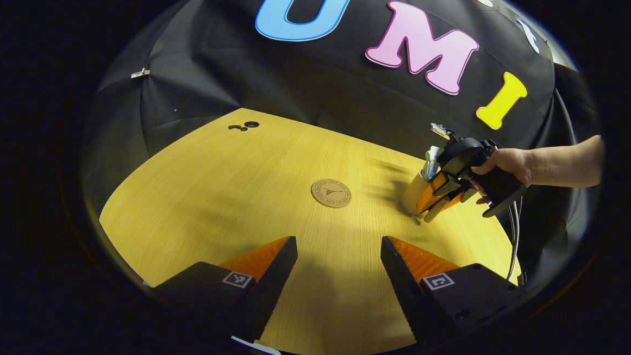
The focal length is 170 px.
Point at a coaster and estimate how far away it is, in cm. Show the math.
Location: (331, 193)
Opposite edges: (311, 193), (351, 193)
Span in the image = 351 - 311 = 40 px
True span ≈ 8.8 cm
Distance from the camera = focal length · true span / span in the image = 170 · 8.8 / 40 = 37.4 cm
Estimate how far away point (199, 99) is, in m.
0.459
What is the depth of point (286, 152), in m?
0.446
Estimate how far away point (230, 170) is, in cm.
31.7
